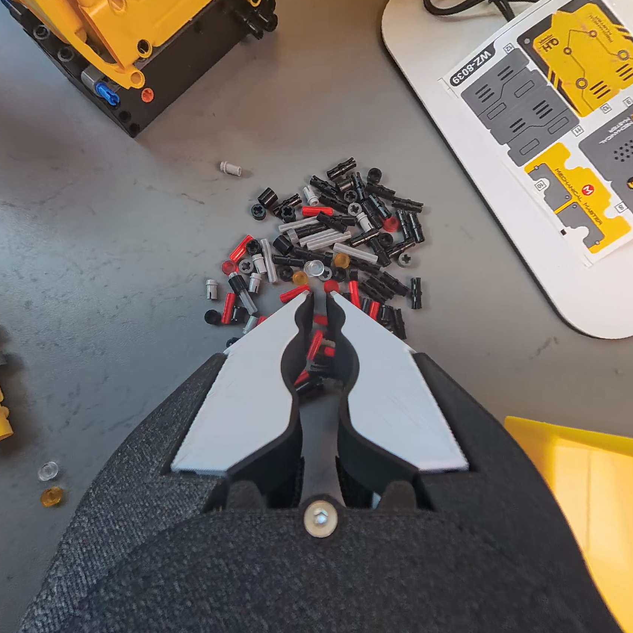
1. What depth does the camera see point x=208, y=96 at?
Approximately 17.3 centimeters.
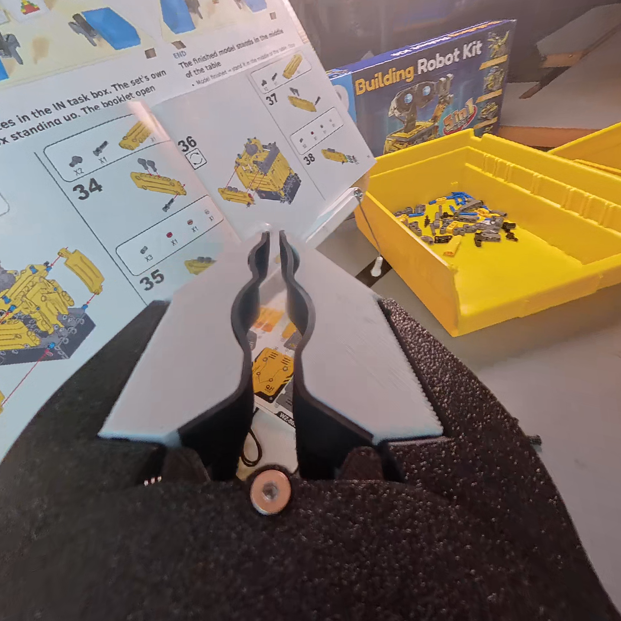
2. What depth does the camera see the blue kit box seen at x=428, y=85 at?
Approximately 49.1 centimeters.
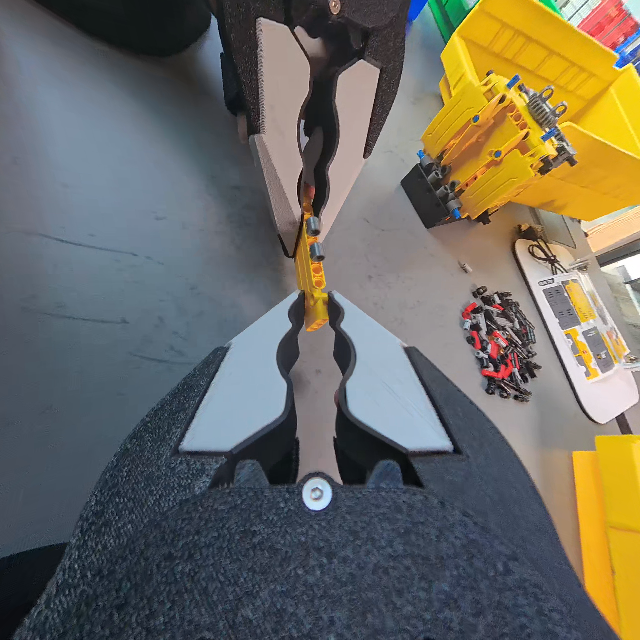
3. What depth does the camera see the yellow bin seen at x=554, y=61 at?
Approximately 37.6 centimeters.
